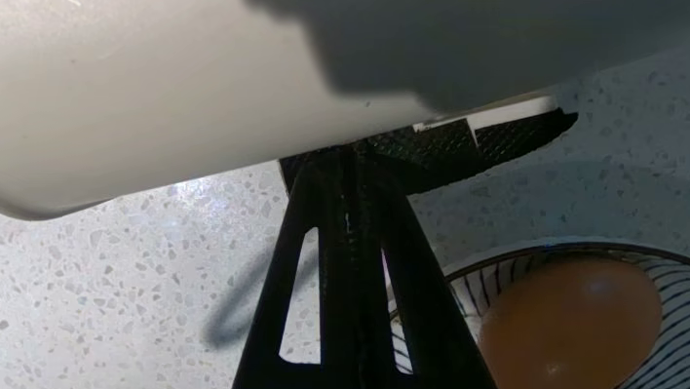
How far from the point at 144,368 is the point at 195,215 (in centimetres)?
6.8

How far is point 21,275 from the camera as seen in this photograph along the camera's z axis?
0.232 metres

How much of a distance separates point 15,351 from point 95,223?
0.067m

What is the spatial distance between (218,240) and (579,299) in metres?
0.124

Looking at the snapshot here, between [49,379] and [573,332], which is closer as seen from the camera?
[573,332]

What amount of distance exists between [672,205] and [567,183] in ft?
0.125

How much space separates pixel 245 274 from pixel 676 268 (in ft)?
0.481

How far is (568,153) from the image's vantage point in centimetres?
22.8

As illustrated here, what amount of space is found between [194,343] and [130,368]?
0.029 meters

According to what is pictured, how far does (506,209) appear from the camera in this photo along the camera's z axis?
0.761 feet

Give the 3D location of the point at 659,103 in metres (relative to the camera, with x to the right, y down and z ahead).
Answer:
(0.106, -0.031, 0.225)

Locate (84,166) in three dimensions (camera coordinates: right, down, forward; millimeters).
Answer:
(-29, -3, 67)

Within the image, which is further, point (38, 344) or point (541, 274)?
point (38, 344)

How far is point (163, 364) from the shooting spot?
9.56 inches

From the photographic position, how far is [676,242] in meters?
0.237

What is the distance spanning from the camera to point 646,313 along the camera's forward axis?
199 millimetres

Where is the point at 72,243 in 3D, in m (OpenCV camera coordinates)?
(-0.103, 0.018, 0.229)

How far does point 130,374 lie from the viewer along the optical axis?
0.244m

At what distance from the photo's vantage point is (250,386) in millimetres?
79

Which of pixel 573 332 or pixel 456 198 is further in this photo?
pixel 456 198

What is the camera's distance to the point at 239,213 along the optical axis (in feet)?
0.751
